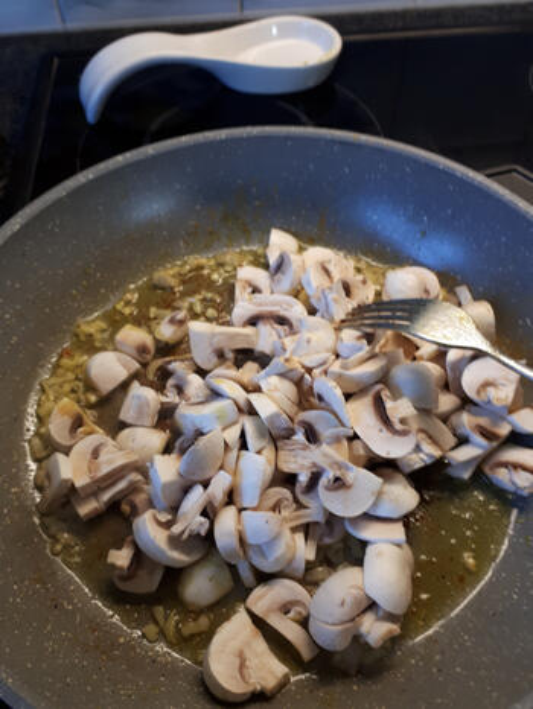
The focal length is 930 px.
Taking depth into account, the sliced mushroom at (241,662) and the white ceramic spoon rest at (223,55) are 43.6 cm apart.
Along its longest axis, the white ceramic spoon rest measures 18.7 cm.
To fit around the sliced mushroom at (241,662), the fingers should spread 3.3 cm.
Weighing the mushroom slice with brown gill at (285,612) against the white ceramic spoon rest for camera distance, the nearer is the mushroom slice with brown gill.
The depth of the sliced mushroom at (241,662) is 44.1 cm.
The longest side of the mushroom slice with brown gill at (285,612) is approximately 4.4 cm.
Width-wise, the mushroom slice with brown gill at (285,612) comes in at 2.4 cm.
